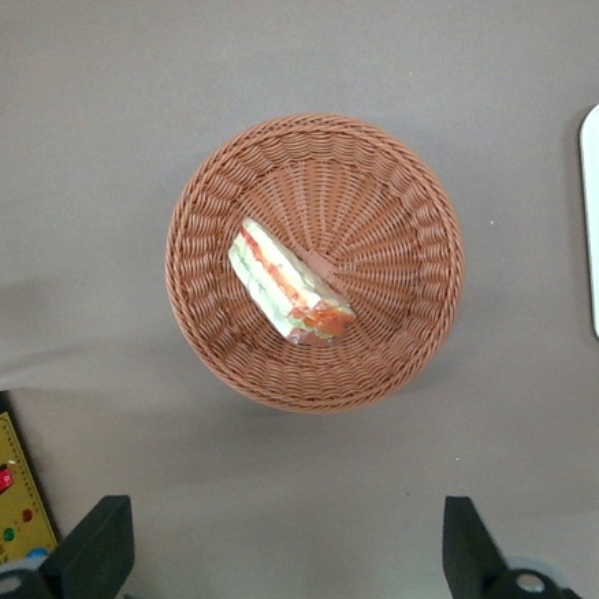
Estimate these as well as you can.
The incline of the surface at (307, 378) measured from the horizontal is 56°.
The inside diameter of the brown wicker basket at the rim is 27cm.
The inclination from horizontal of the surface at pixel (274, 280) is 50°.
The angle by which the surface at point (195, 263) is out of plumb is 38°.
